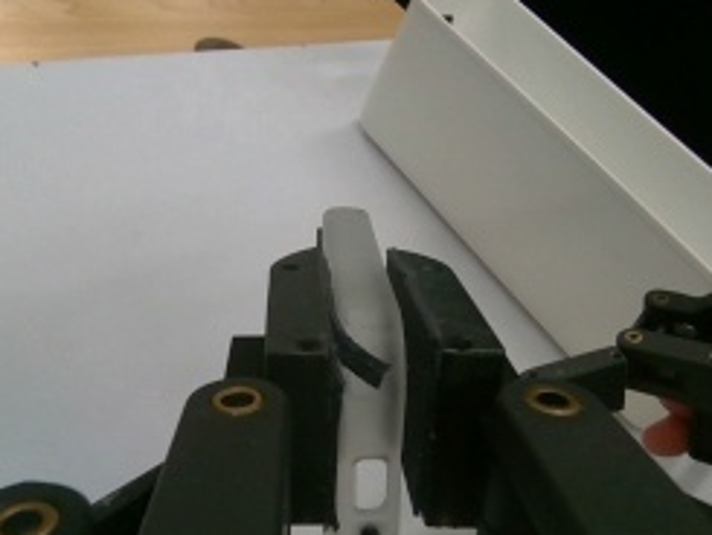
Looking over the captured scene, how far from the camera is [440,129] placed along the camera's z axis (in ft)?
1.26

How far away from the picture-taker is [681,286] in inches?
12.23

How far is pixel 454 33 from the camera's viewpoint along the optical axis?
13.99 inches

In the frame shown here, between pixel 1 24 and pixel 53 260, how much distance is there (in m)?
0.21

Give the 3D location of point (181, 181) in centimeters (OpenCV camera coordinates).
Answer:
(-9.3, -4.6, 33.0)

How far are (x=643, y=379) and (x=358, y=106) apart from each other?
0.970 ft

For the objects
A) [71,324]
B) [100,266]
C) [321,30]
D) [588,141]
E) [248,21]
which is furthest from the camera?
[321,30]

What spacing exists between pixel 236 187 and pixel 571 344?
0.20m

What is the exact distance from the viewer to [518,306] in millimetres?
382

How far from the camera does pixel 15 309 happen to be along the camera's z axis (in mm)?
243

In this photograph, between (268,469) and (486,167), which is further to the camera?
(486,167)

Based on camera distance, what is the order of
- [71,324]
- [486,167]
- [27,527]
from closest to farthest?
[27,527] < [71,324] < [486,167]

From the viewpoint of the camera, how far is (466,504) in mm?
85

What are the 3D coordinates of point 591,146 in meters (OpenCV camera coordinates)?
(0.145, -0.074, 0.412)

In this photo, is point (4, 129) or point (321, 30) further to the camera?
point (321, 30)

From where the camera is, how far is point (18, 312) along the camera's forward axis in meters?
0.24

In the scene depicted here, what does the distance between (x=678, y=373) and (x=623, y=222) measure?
0.13 meters

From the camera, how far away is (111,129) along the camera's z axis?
1.089ft

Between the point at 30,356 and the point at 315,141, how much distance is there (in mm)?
228

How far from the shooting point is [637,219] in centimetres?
31.6

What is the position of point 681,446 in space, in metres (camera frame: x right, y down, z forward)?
(0.102, 0.057, 0.207)

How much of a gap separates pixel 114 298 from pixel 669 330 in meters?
0.21

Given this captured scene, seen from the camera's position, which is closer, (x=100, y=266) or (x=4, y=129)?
(x=100, y=266)
